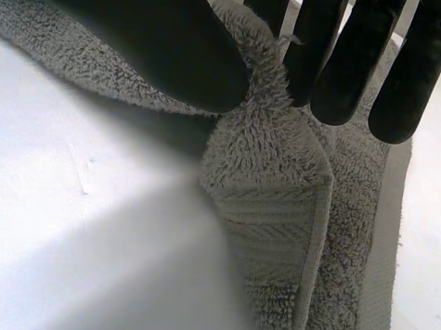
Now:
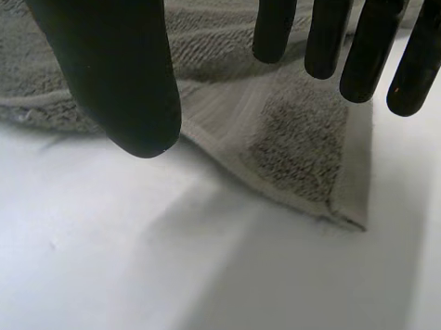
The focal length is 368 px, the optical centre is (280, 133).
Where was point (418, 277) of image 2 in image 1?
out of view
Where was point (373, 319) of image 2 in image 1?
out of view
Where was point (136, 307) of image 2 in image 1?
out of view
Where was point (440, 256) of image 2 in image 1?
out of view
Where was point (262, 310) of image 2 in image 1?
out of view
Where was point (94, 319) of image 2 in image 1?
out of view
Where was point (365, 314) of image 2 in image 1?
out of view
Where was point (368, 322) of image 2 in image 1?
out of view
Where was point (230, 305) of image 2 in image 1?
out of view
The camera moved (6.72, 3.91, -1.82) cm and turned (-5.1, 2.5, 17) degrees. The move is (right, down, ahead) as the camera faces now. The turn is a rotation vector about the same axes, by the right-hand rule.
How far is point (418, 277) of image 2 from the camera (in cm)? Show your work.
Match in image 1: out of view, so can't triangulate
Depth ≈ 20.3 cm
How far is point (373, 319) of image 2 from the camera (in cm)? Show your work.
Match in image 1: out of view, so can't triangulate
Depth ≈ 18.4 cm
